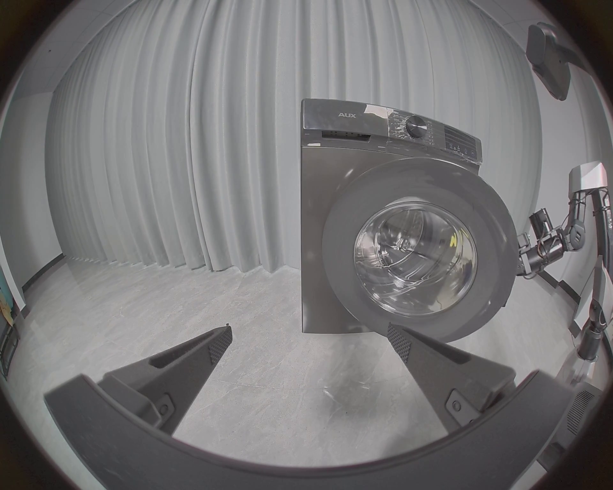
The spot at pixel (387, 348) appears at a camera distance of 60cm.
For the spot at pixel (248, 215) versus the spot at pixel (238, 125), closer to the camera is the spot at pixel (238, 125).
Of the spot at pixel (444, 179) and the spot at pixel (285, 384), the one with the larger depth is the spot at pixel (285, 384).
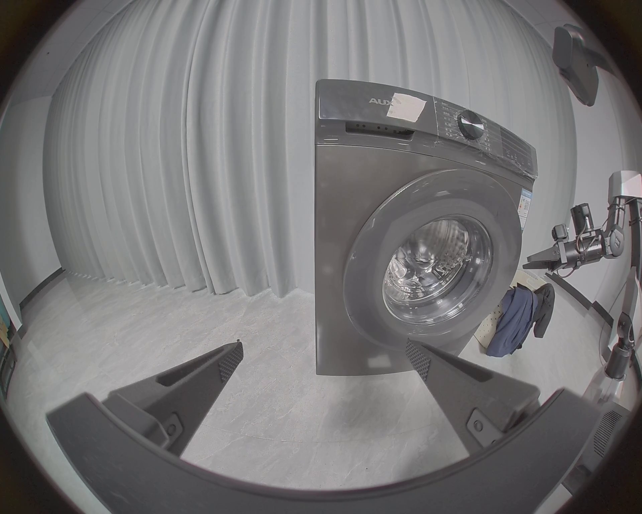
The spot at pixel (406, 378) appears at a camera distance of 55cm.
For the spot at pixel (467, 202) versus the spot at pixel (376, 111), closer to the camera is the spot at pixel (376, 111).
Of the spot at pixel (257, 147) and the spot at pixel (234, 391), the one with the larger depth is the spot at pixel (257, 147).
